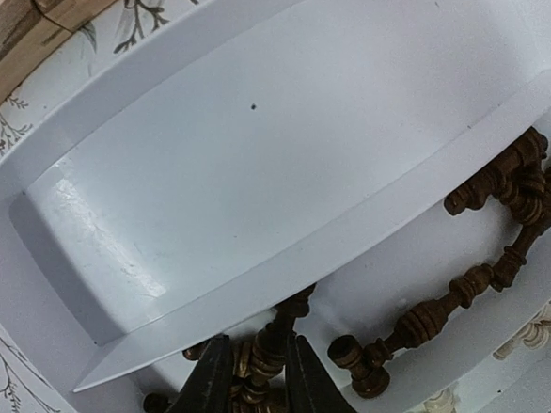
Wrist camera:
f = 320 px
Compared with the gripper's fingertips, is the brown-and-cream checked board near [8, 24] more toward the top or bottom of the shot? Top.
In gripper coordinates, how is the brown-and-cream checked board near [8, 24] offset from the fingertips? 3.5 in to the left / 4.1 in up / 1.4 in forward.
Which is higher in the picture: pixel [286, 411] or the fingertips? The fingertips.
